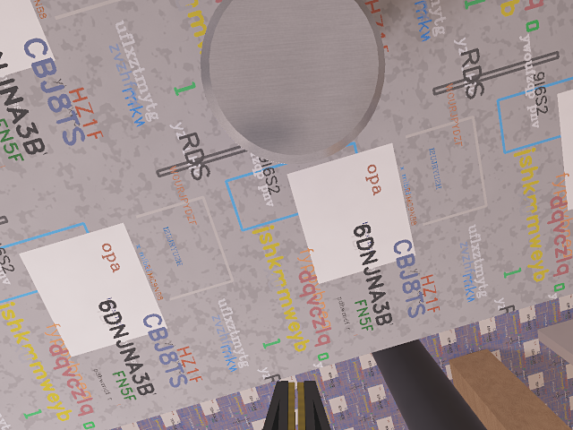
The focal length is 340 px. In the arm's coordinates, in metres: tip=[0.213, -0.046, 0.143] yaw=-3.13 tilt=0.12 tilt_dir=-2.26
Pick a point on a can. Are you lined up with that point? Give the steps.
Can: at (293, 74)
Going straight down, the gripper lands at: (276, 232)
Offset right in the picture ≈ 0.005 m
Offset up in the picture ≈ 0.095 m
Picture right, in the arm's axes = (cos(yaw), sin(yaw)) = (cos(-3.13), sin(-3.13)) = (-1.000, -0.012)
Picture up, in the arm's axes = (-sin(yaw), cos(yaw)) = (0.012, -1.000)
Move = offset right × picture right + offset up × picture up = 0.005 × (-1.000, -0.012) + 0.095 × (0.012, -1.000) = (-0.004, -0.095) m
Goal = tip + move = (0.213, -0.046) + (-0.004, -0.095) = (0.209, -0.141) m
Length of the move = √((-0.004)² + (-0.095)²) = 0.095 m
Lined up (within 0.02 m)? 0.095 ≥ 0.02, so no
